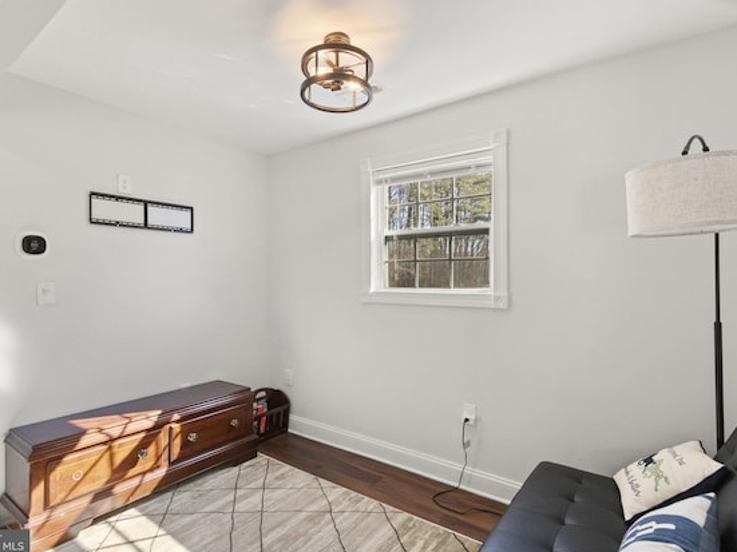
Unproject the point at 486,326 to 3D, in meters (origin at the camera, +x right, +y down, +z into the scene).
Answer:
(0.72, 0.31, 2.55)

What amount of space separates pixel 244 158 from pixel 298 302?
52.6 inches

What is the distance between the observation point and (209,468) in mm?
2740

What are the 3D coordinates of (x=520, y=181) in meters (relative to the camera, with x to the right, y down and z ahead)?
(0.89, -0.55, 2.42)

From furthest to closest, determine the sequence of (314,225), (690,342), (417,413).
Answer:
(314,225) → (417,413) → (690,342)

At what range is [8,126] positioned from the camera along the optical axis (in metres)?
2.28

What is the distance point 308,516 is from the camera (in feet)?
7.57

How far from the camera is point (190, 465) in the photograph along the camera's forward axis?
2612 millimetres

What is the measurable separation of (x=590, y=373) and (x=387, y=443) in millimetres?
1480

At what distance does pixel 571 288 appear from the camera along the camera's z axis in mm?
2261

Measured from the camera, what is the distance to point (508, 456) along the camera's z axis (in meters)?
2.47

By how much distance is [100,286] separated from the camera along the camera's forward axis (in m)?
2.64

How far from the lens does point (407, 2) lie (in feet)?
5.57

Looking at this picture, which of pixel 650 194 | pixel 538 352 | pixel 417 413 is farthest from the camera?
pixel 417 413

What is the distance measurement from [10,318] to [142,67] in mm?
1561

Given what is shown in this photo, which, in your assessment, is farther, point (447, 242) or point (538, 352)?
point (447, 242)

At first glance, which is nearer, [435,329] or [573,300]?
[573,300]

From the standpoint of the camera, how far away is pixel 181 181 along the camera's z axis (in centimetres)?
310

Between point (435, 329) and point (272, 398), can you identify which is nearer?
point (435, 329)

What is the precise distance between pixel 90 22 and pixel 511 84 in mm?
2163

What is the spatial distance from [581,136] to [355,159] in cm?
157

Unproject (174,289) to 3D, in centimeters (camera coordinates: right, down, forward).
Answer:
(-144, 10, 306)

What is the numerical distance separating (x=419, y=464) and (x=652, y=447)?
1.37m
